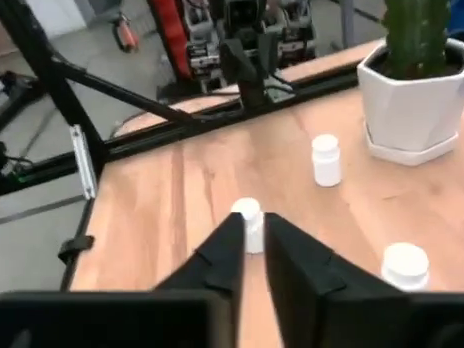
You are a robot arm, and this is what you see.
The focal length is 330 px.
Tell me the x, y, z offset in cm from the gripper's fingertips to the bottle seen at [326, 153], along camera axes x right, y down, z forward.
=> (13.8, -4.1, 34.2)
